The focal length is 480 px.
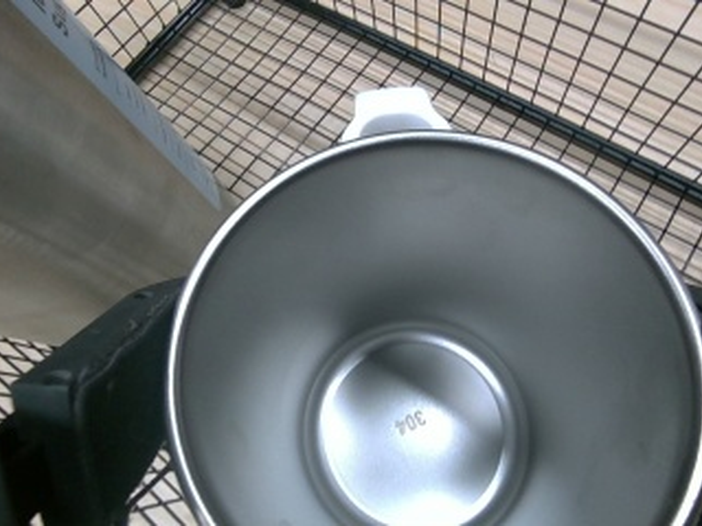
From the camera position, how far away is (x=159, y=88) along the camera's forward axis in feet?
0.829

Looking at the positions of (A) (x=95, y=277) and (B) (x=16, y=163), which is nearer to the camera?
(B) (x=16, y=163)

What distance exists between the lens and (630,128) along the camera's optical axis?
8.16 inches

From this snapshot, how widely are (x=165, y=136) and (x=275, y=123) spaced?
9.9 cm

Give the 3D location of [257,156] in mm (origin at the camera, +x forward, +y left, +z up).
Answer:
(229, 44, 51)

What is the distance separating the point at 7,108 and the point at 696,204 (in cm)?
23.0

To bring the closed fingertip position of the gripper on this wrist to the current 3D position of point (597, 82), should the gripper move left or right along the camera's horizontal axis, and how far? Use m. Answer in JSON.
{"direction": "right", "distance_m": 0.102}

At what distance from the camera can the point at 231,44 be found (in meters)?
0.257

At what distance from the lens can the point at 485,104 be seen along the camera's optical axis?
0.726ft

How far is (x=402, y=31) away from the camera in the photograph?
0.246 metres

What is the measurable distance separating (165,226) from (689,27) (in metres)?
0.254

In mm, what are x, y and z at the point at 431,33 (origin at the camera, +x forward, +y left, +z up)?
(243, -42, 118)

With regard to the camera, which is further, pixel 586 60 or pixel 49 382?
pixel 586 60

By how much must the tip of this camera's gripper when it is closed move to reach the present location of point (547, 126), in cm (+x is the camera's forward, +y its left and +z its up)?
(9.9, -7.4, 6.8)

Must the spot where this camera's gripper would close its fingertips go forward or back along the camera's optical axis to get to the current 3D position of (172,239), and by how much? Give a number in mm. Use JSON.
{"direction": "forward", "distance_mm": 33}

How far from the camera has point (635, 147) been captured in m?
0.204

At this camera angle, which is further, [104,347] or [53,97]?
[53,97]

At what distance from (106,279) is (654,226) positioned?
0.199 m

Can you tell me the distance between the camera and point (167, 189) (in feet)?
0.453

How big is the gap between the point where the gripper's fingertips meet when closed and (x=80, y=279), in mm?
83

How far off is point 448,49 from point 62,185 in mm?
196

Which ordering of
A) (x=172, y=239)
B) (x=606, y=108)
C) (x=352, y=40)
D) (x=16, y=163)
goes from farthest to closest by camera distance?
(x=352, y=40) > (x=606, y=108) > (x=172, y=239) > (x=16, y=163)

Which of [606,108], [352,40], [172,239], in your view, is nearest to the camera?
[172,239]

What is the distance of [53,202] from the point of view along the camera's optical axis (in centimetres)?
10.4

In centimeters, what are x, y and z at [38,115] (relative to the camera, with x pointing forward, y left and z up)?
(9.4, 6.0, 2.8)

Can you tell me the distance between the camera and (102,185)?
0.371ft
